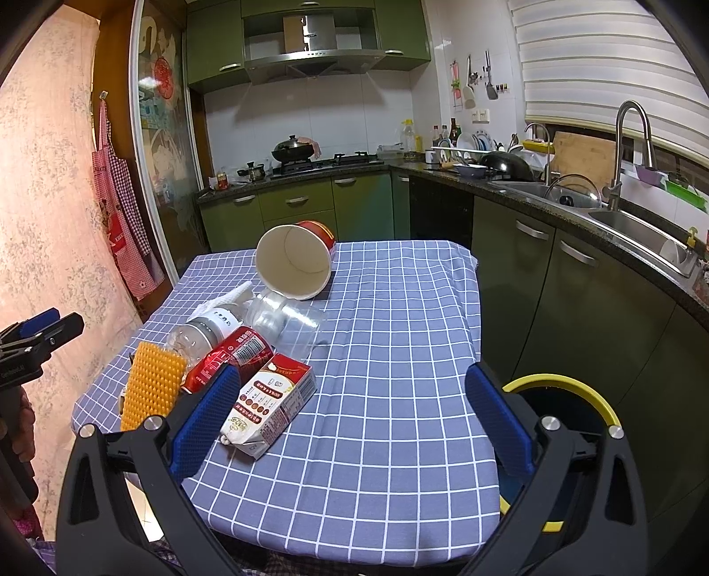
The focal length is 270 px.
If I'm looking through this camera, how far away is the spot at [456, 196]?
Answer:
103.8 centimetres
Please identify which of the spot at [208, 264] and the spot at [164, 412] is nearest the camera.
Answer:
the spot at [164, 412]
How far does the spot at [249, 219] lie from the point of view of this shot?
Answer:
160.5 centimetres
Range to the spot at [317, 193]?
Answer:
163.2 centimetres
Estimate the distance between the camera and the spot at [317, 135].
Answer:
188.7 centimetres
Could you tell me how far apart the spot at [164, 412] and the spot at [456, 196] really are?
Answer:
116.4 centimetres
the depth at the spot at [282, 397]?
Answer:
25.0 centimetres
